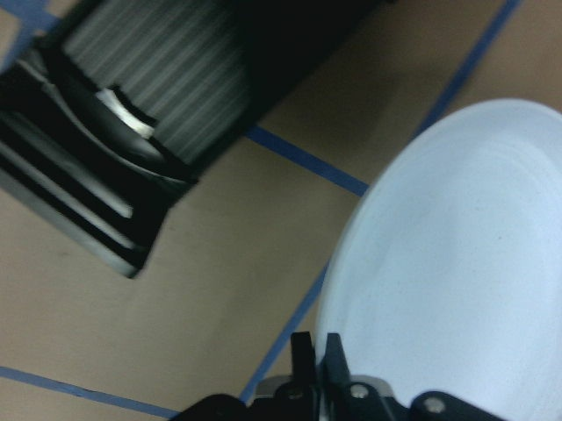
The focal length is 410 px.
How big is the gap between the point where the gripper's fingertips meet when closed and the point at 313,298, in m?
0.16

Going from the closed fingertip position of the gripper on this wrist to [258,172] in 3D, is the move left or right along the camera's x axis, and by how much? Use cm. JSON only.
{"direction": "left", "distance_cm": 3.0}

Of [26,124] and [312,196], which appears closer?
[26,124]

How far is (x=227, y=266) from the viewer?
0.965 ft

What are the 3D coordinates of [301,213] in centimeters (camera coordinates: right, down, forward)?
(1.2, 0.3, 29.3)

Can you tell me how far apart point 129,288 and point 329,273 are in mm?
168

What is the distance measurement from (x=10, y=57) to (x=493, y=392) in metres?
0.32

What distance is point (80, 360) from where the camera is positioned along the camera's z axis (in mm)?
294

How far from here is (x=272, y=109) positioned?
263 millimetres

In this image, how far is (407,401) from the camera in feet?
0.69

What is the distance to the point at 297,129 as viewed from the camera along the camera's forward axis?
27.1 cm

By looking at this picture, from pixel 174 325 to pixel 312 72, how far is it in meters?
0.20

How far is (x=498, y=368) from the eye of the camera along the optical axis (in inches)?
8.45

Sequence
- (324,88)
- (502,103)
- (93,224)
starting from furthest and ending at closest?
(324,88) → (93,224) → (502,103)

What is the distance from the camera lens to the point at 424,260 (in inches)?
8.13

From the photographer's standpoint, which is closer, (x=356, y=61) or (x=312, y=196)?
(x=356, y=61)

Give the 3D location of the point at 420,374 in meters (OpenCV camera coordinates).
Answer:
(0.071, 0.087, 0.214)

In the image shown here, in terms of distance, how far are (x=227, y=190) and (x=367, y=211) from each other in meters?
0.12

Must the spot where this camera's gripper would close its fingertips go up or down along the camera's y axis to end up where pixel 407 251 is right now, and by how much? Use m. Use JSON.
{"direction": "up", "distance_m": 0.038}

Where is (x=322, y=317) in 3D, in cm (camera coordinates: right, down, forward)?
(1.7, 4.8, 18.0)

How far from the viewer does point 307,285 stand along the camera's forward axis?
312 mm

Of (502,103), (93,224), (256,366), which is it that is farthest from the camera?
(256,366)

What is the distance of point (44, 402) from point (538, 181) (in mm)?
354

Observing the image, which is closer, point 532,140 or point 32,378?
point 532,140

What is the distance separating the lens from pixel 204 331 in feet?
1.00

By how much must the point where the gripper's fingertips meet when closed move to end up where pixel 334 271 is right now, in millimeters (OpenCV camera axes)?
(10, -31, 18)

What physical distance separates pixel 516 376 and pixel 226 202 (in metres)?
0.20
